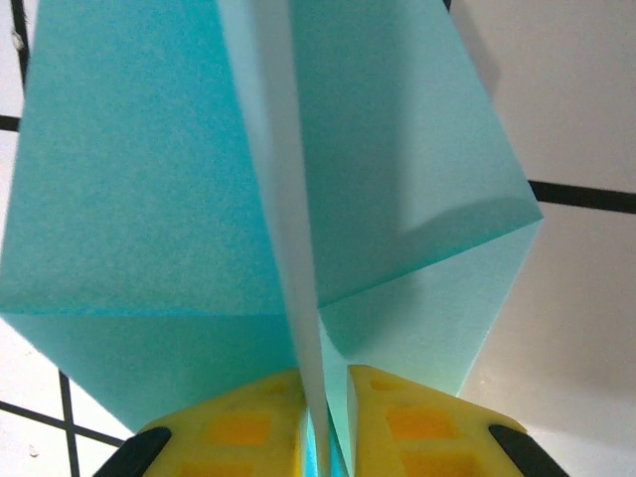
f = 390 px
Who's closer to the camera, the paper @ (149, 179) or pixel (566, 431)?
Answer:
the paper @ (149, 179)
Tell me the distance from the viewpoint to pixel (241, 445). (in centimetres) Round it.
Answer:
6 cm
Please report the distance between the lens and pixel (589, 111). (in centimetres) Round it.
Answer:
7 cm
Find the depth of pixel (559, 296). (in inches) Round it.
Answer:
3 in
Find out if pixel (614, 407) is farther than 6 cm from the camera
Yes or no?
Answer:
yes
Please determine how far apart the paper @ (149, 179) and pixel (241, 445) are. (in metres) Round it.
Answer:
0.04 m
